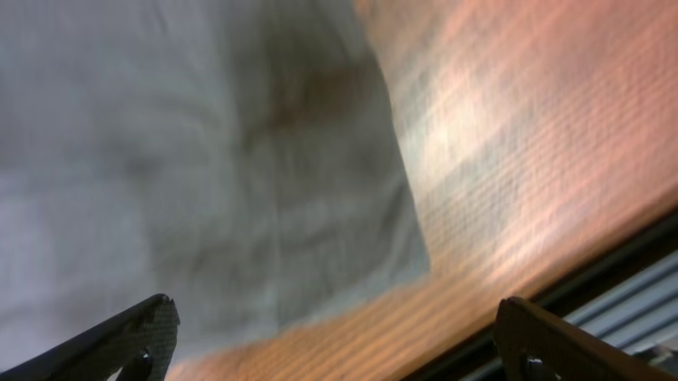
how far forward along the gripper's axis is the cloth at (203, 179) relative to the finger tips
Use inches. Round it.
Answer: 2 inches
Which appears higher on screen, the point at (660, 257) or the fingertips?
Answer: the point at (660, 257)
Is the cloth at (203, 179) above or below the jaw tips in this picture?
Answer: above
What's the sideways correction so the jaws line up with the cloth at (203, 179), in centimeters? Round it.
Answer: 5 centimeters left
